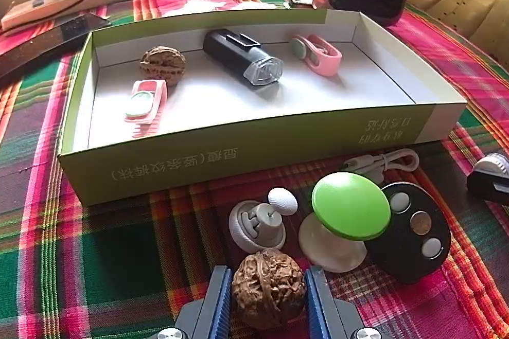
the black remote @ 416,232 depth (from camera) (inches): 4.9
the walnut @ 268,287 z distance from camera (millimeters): 104
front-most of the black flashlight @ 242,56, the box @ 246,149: box
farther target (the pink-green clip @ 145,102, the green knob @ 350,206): pink-green clip
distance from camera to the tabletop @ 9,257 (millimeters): 118
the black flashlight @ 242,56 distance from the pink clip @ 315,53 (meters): 0.059
